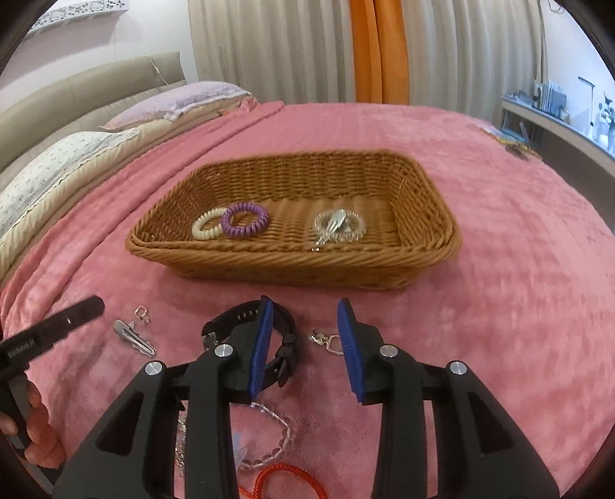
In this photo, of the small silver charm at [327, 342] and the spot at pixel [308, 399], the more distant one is the small silver charm at [327, 342].
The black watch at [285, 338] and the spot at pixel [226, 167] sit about 10 inches from each other.
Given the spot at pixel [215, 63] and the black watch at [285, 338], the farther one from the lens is the spot at pixel [215, 63].
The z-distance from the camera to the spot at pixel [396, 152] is 10 inches.
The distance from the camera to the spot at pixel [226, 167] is 12 inches.
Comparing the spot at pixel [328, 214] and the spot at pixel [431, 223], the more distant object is the spot at pixel [328, 214].
